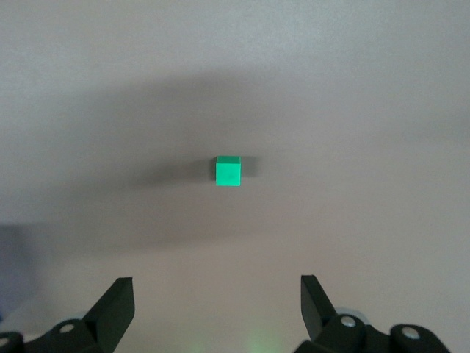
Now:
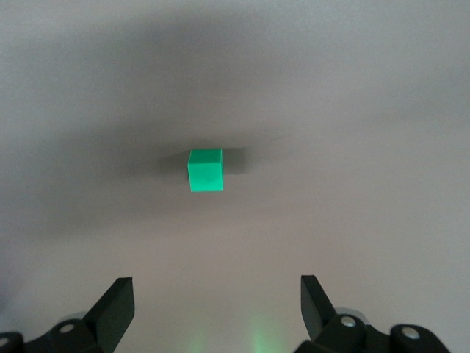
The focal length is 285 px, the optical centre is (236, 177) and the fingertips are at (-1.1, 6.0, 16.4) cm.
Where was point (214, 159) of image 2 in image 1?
[235, 161]
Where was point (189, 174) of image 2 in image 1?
[216, 171]
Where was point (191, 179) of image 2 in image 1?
[217, 175]
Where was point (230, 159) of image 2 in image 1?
[246, 165]
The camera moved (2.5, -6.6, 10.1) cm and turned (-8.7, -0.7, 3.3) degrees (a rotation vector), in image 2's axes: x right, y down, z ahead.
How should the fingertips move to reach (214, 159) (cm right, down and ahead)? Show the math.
Match in image 1: (235, 161)
Lens distortion: small
Without the rotation = (235, 161) rotated by (8.7, 0.7, -3.3) degrees = (236, 117)
Shift in y = 117 − 159 = -42 px
Pixels from centre = 117 − 177 = -60 px
Depth = (focal length × move down − pixels from centre × move ahead) ÷ shift = (285 × (-6.6) − (-60) × 10.1) ÷ (-42) = (-1881 − (-606)) ÷ (-42) = -1275 ÷ (-42) = 30.4 cm
Right of the camera = (x − centre x) × depth ÷ focal length = (214 − 236) × 30.4 ÷ 285 = -2.3 cm
Down from the camera = (y − centre y) × depth ÷ focal length = (159 − 177) × 30.4 ÷ 285 = -1.9 cm
Offset = (right, down, depth) − fingertips = (-2.3, -1.9, 30.4) − (-1.1, 6.0, 16.4) = (-1.2, -7.9, 14.0) cm
If I closed now, would that point be between the fingertips? no
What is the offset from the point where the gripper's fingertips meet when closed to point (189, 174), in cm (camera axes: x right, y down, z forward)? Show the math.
Match in image 1: (216, 171)
Lens distortion: small
Without the rotation = (216, 171) rotated by (8.7, 0.7, -3.3) degrees = (218, 128)
Shift in y = 128 − 174 = -46 px
Pixels from centre = 128 − 177 = -49 px
Depth = (focal length × move down − pixels from centre × move ahead) ÷ shift = (285 × (-6.6) − (-49) × 10.1) ÷ (-46) = (-1881 − (-494.9)) ÷ (-46) = -1386.1 ÷ (-46) = 30.1 cm
Right of the camera = (x − centre x) × depth ÷ focal length = (189 − 236) × 30.1 ÷ 285 = -5.0 cm
Down from the camera = (y − centre y) × depth ÷ focal length = (174 − 177) × 30.1 ÷ 285 = -0.3 cm
Offset = (right, down, depth) − fingertips = (-5.0, -0.3, 30.1) − (-1.1, 6.0, 16.4) = (-3.9, -6.3, 13.7) cm
If I closed now, would that point be between the fingertips? no
